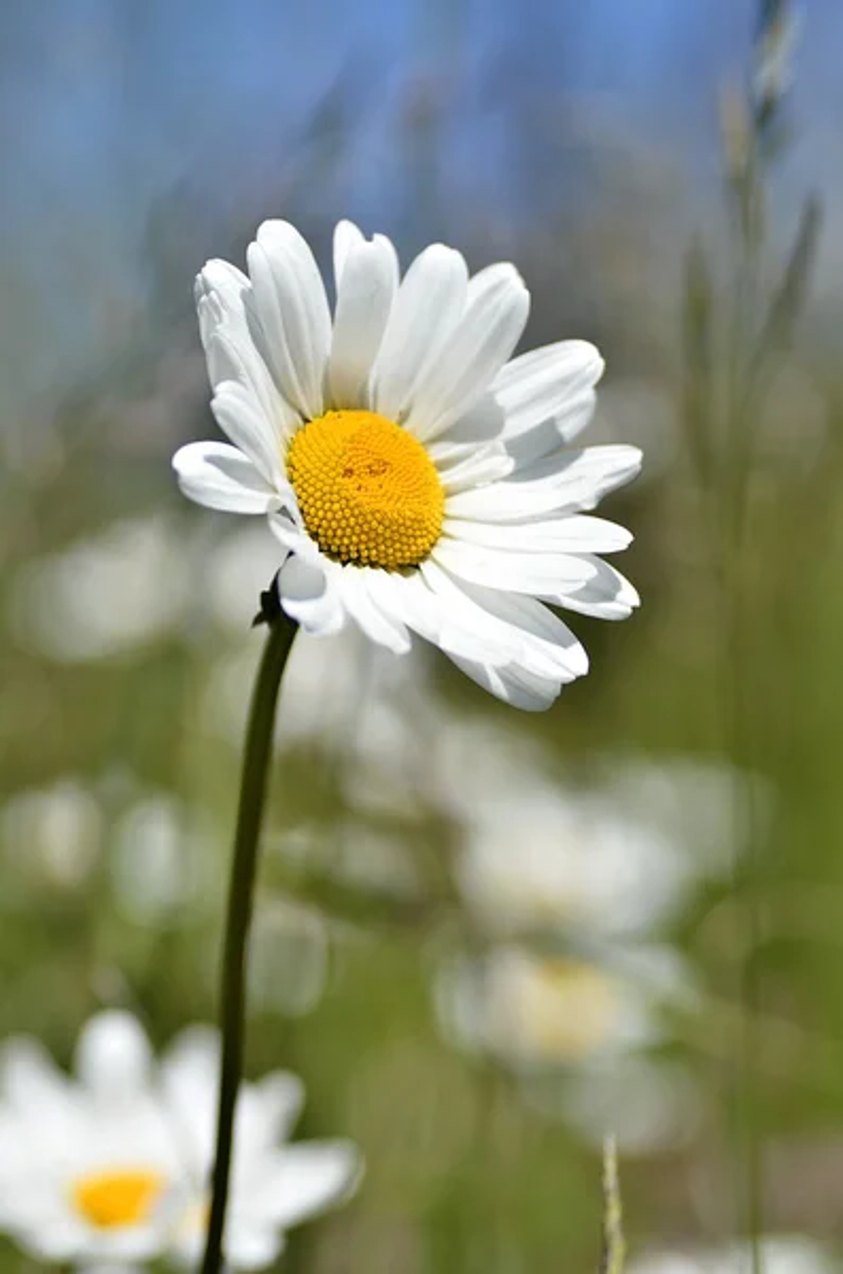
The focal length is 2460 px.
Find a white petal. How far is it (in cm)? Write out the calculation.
Position in the image: (291, 313)
Opposite edges: (274, 221), (311, 417)
Size in the image = √((311 − 274)² + (417 − 221)²) = 199 px
True size ≈ 1.7 cm
Depth = focal length × true size / size in the image = 2460 × 1.7 / 199 = 21.0 cm
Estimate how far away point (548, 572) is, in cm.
20.6
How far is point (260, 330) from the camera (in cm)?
20.9
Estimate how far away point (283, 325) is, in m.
0.21
